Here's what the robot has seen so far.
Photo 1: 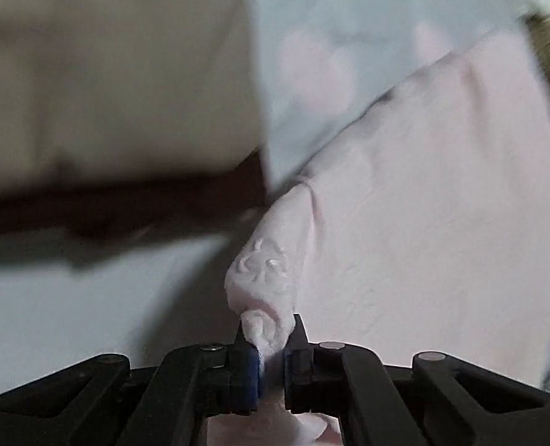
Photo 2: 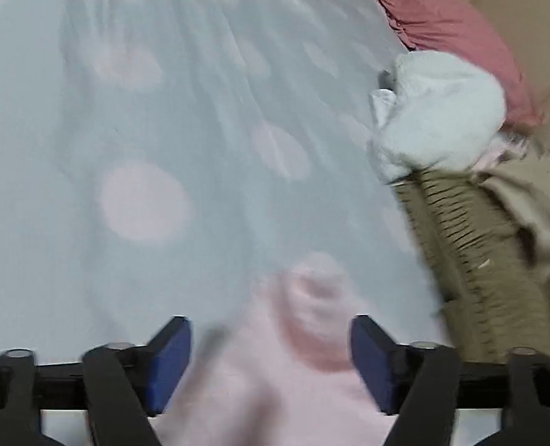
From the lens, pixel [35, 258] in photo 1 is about 179 millimetres away.
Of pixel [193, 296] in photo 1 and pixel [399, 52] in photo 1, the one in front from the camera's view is pixel [193, 296] in photo 1.
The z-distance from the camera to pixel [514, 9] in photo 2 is 1196 millimetres.
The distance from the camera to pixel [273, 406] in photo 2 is 306 millimetres.
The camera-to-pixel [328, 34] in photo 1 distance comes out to 320 millimetres.
